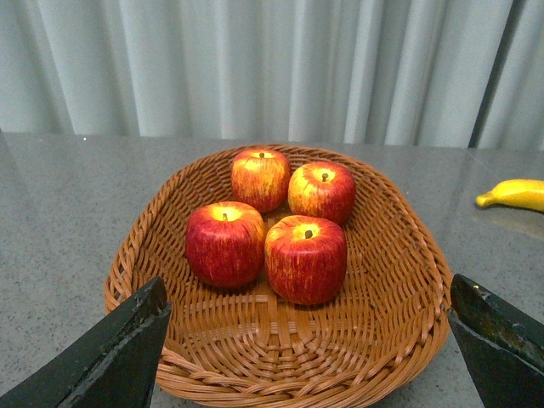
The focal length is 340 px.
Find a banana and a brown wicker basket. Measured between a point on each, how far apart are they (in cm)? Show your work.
Banana: at (520, 193), depth ≈ 43.3 cm
Brown wicker basket: at (242, 348), depth ≈ 24.2 cm
Gap in the image plane ≈ 36.2 cm
Depth gap = 43.3 - 24.2 = 19.1 cm
Distance = sqrt(gap in the image plane^2 + depth gap^2) = sqrt(36.2^2 + 19.1^2) = 40.9 cm
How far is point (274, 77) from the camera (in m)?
0.643
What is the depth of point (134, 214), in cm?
41.7
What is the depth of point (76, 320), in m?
0.273
